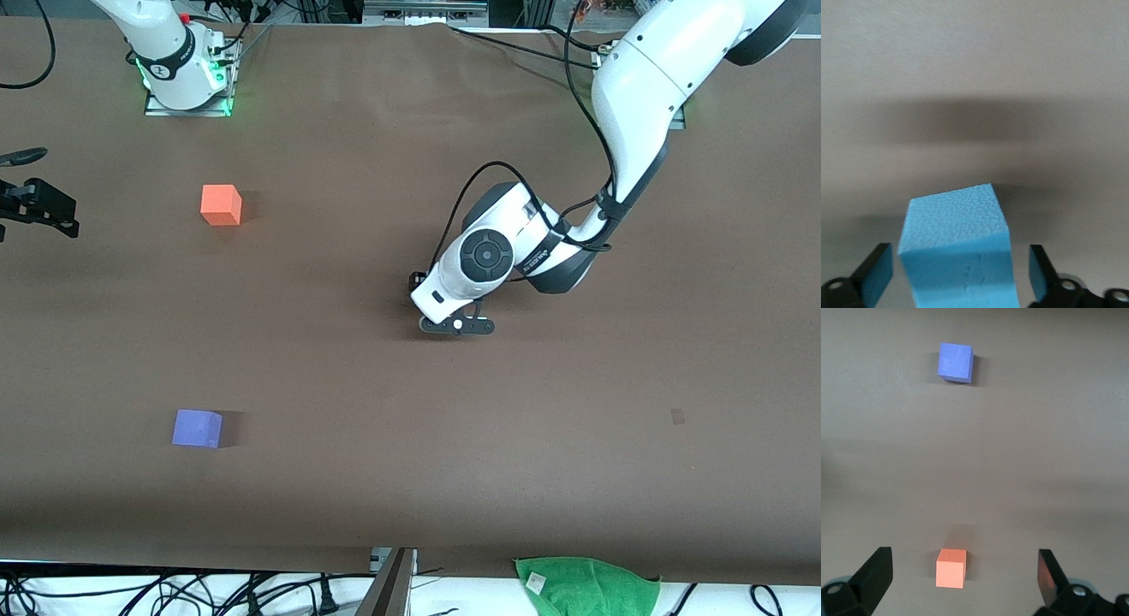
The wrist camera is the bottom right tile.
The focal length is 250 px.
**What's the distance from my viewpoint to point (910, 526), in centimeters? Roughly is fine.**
60

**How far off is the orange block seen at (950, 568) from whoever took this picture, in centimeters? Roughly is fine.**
55

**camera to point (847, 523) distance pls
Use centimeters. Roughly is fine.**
61

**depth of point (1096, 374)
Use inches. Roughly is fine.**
20

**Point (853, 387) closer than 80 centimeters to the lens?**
Yes.

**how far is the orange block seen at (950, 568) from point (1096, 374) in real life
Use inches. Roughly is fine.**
21

